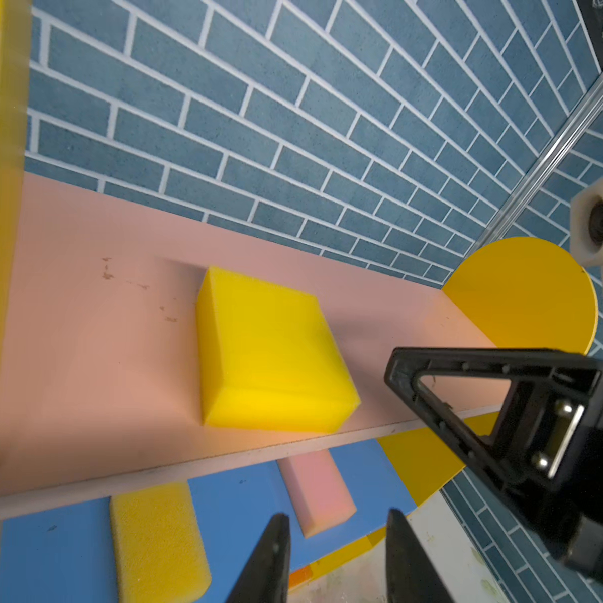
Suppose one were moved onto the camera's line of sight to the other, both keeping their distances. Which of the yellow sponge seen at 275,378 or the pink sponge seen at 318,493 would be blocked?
the pink sponge
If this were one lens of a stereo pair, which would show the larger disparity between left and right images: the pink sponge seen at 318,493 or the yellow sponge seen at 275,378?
the yellow sponge
